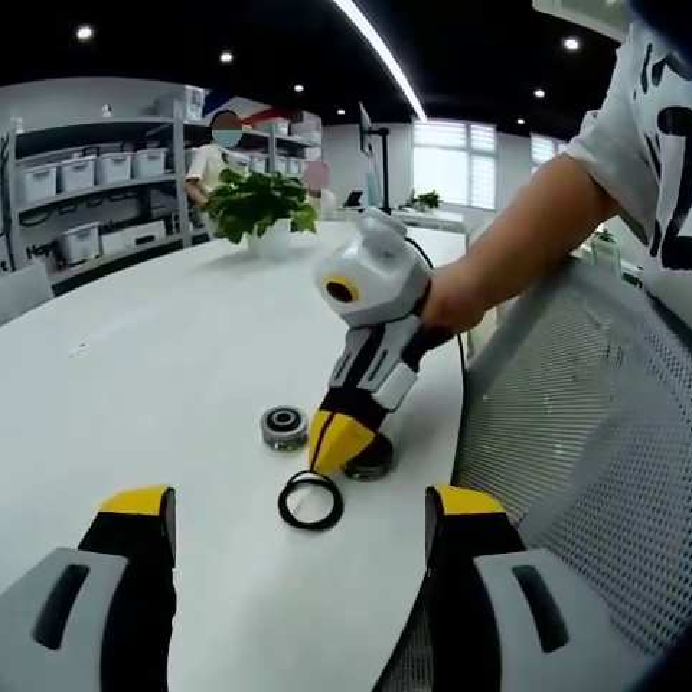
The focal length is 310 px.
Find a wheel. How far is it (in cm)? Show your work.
Position in the image: (281, 427)
Edge pixels: (284, 405), (284, 450)
Size in pixels = 450 - 405 = 45 px
Actual size ≈ 4.0 cm
Distance from the camera = focal length × actual size / size in pixels = 310 × 4.0 / 45 = 27.6 cm
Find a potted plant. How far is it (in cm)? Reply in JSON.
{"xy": [253, 209], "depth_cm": 81.9}
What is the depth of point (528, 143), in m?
3.351
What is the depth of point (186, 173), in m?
2.147
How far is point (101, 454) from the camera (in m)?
0.235
